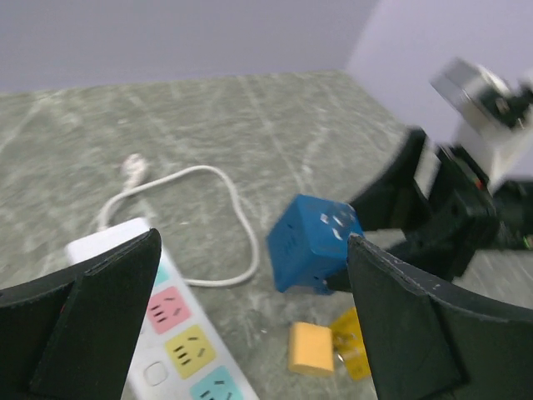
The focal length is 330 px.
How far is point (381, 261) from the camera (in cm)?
10.8
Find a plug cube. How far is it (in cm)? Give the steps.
Location: (311, 341)
Opposite edges: (289, 349), (332, 349)
Apparent span = 332 - 289 = 43 px
Physical span ≈ 4.3 cm
Depth = focal length * physical span / apparent span = 330 * 4.3 / 43 = 33.0 cm
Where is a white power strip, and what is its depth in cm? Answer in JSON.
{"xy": [181, 362], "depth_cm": 26.9}
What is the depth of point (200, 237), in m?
0.392
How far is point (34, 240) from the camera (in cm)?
32.8
